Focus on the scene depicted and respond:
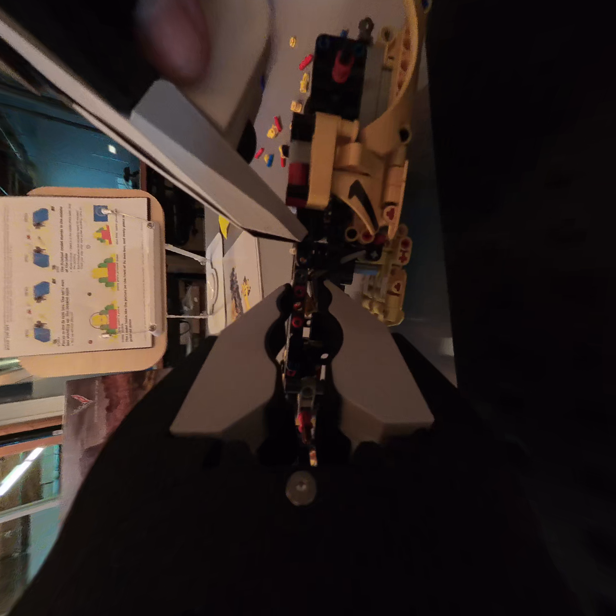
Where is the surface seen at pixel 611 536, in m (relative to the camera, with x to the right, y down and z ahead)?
(0.101, 0.076, 0.086)

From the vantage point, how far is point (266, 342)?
0.09m

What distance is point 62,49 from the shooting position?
58 mm

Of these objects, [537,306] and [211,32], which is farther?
[537,306]

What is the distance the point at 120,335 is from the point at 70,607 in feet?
1.75

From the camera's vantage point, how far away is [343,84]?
0.11 meters

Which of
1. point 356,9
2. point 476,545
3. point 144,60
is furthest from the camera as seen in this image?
point 356,9

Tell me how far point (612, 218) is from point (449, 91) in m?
0.10

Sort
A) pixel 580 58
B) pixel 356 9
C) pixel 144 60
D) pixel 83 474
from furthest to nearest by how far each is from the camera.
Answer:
pixel 83 474, pixel 356 9, pixel 580 58, pixel 144 60

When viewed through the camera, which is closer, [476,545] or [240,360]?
[476,545]

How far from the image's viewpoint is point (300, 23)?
0.932ft

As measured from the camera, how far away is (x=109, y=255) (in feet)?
1.56

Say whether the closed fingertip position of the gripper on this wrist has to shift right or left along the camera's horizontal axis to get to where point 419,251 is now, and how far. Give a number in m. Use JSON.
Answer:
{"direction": "right", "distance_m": 0.071}

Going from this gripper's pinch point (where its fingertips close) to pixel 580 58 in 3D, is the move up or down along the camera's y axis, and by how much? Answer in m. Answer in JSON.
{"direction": "up", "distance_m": 0.073}

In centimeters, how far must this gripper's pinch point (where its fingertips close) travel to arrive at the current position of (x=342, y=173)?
6.5

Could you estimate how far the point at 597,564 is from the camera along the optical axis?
0.291 feet

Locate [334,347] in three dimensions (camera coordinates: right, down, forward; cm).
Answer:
(1.1, 1.6, 10.7)

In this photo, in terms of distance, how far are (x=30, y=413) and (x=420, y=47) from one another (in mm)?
4288

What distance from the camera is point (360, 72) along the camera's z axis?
0.349ft

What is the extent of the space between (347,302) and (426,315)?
7.5cm

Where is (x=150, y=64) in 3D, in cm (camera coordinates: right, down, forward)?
(-4.3, -6.6, 7.1)

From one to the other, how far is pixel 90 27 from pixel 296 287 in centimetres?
10.0

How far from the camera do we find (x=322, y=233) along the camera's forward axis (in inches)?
4.84

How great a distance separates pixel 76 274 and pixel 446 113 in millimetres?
592

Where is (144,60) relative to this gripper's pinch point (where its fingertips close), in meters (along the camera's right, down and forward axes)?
(-0.041, -0.048, -0.087)

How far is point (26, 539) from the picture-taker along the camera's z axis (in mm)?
3179

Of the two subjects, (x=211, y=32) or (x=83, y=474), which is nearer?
(x=211, y=32)
